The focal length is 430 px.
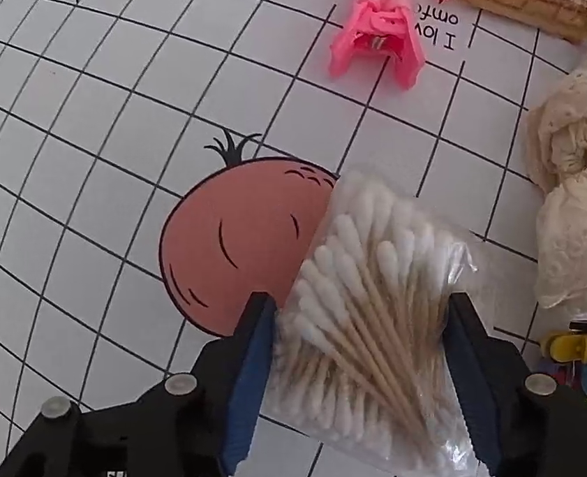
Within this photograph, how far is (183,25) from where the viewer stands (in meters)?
0.15

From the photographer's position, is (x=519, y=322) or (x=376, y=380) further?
(x=519, y=322)

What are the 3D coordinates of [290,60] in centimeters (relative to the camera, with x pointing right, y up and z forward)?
(-0.2, 6.4, 14.7)

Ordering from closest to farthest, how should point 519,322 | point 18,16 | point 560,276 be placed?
point 560,276, point 519,322, point 18,16

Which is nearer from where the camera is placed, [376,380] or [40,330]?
[376,380]

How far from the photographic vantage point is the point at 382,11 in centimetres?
12.7

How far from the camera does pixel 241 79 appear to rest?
14.6 cm

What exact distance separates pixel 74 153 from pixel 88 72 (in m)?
0.03

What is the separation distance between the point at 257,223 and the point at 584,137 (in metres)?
0.11

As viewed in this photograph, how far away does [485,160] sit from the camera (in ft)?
0.46

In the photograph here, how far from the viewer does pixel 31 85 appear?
0.15 m

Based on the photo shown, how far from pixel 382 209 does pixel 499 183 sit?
5.3 cm

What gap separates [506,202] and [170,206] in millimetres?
117

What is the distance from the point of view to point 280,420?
0.414 feet

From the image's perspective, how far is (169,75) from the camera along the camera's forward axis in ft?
0.48

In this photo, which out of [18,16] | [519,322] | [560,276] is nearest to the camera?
[560,276]

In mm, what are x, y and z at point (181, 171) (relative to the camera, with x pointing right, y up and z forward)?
(-39, 22, 143)

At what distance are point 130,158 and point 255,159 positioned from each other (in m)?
0.05

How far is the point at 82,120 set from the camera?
147 millimetres

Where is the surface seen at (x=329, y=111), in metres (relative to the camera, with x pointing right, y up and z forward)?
(0.012, 0.044, 0.144)

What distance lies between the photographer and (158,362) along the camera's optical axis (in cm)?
13.5

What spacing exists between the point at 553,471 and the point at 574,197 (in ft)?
0.26

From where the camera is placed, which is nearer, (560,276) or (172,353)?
(560,276)
